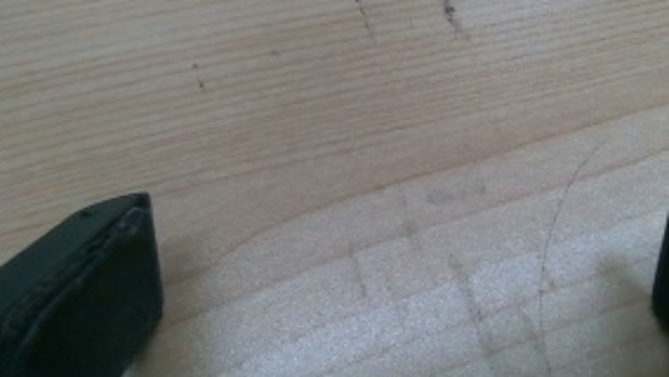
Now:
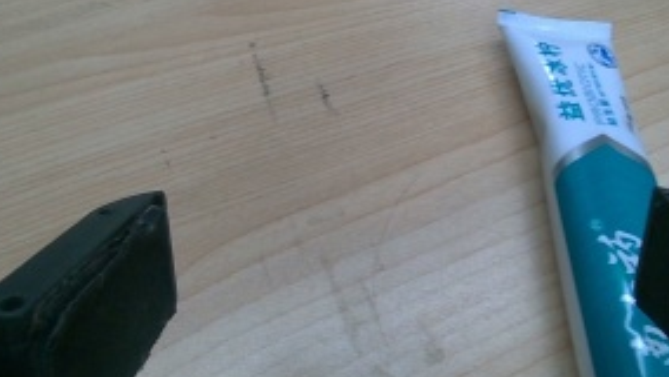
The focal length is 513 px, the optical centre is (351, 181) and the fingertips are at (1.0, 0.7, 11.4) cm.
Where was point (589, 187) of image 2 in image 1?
out of view
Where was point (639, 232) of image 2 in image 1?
out of view
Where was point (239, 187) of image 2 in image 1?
[313, 132]
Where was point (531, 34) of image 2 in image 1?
out of view
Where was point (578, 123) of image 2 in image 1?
out of view
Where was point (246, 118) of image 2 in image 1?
[326, 31]
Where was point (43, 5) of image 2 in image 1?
out of view
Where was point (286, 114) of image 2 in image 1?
[388, 30]
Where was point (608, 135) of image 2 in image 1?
out of view
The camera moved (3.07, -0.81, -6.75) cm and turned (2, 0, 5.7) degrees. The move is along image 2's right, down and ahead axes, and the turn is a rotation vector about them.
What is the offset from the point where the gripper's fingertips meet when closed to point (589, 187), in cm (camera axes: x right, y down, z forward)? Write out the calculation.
Same point in image 1: out of view, so can't triangulate
Depth by eye ≈ 15.0 cm
Right of the camera = (x - centre x) * depth / focal length = (589 - 351) * 15.0 / 513 = 7.0 cm
Down from the camera = (y - centre y) * depth / focal length = (187 - 181) * 15.0 / 513 = 0.2 cm
Offset = (right, down, depth) - fingertips = (7.0, 0.2, 15.0) - (1.0, 0.7, 11.4) = (6.0, -0.5, 3.6) cm
Would closing now pinch that exact spot? no
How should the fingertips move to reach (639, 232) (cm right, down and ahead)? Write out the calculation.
Same point in image 1: out of view, so can't triangulate
Depth by eye ≈ 14.3 cm
Right of the camera = (x - centre x) * depth / focal length = (639 - 351) * 14.3 / 513 = 8.0 cm
Down from the camera = (y - centre y) * depth / focal length = (232 - 181) * 14.3 / 513 = 1.4 cm
Offset = (right, down, depth) - fingertips = (8.0, 1.4, 14.3) - (1.0, 0.7, 11.4) = (7.0, 0.7, 2.9) cm
Would closing now pinch that exact spot? no
